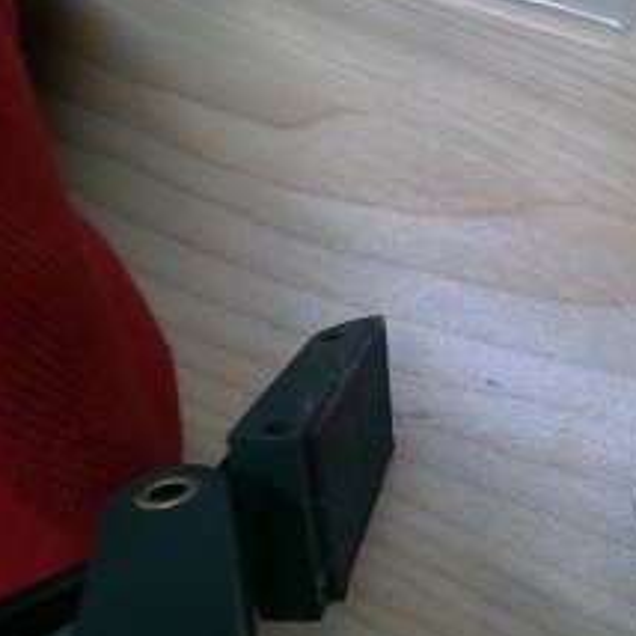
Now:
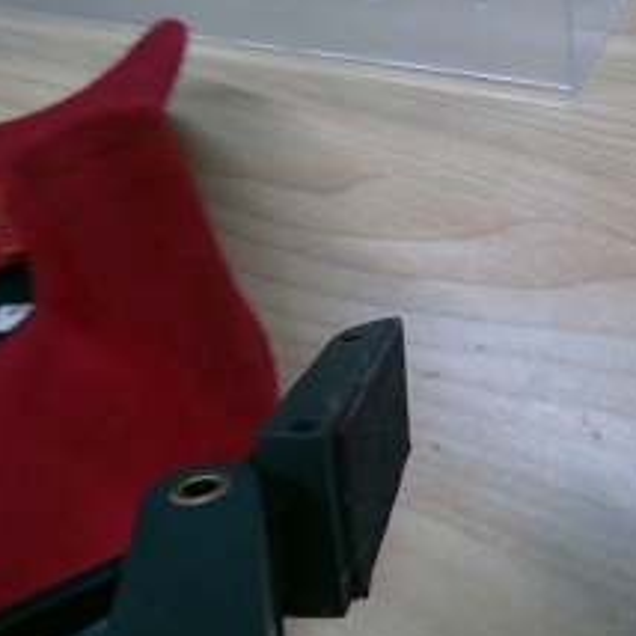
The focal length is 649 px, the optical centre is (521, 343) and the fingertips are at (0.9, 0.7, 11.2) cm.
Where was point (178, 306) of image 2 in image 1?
[48, 274]
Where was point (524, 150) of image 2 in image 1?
[556, 101]
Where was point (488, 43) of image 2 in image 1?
out of view
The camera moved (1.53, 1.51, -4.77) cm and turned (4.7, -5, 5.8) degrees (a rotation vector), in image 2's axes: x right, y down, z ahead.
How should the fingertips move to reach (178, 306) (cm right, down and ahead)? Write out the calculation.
Same point in image 1: (48, 274)
Lens distortion: small
With the camera's turn undone = (48, 274) rotated by (-4.7, 5, -5.8) degrees = (129, 372)
Parallax in y = 372 - 306 = 66 px
Pixels from centre = 372 - 343 = 29 px
Depth = (focal length * move down - pixels from centre * move ahead) / parallax = (649 * 1.51 - 29 * (-4.77)) / 66 = (979.99 - (-138.33)) / 66 = 1118.32 / 66 = 16.9 cm
Right of the camera = (x - centre x) * depth / focal length = (178 - 521) * 16.9 / 649 = -8.9 cm
Down from the camera = (y - centre y) * depth / focal length = (306 - 343) * 16.9 / 649 = -1.0 cm
Offset = (right, down, depth) - fingertips = (-8.9, -1.0, 16.9) - (0.9, 0.7, 11.2) = (-9.8, -1.7, 5.7) cm
Between the fingers? no
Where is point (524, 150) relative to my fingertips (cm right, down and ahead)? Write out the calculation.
Same point in image 1: (556, 101)
Lens distortion: small
With the camera's turn undone = (556, 101) rotated by (-4.7, 5, -5.8) degrees = (590, 153)
Parallax in x = 590 - 524 = 66 px
Pixels from centre = 590 - 521 = 69 px
Depth = (focal length * move right - pixels from centre * move ahead) / parallax = (649 * 1.53 - 69 * (-4.77)) / 66 = (992.97 - (-329.13)) / 66 = 1322.1 / 66 = 20.0 cm
Right of the camera = (x - centre x) * depth / focal length = (524 - 521) * 20.0 / 649 = 0.1 cm
Down from the camera = (y - centre y) * depth / focal length = (150 - 343) * 20.0 / 649 = -5.9 cm
Offset = (right, down, depth) - fingertips = (0.1, -5.9, 20.0) - (0.9, 0.7, 11.2) = (-0.8, -6.6, 8.8) cm
Between the fingers? no
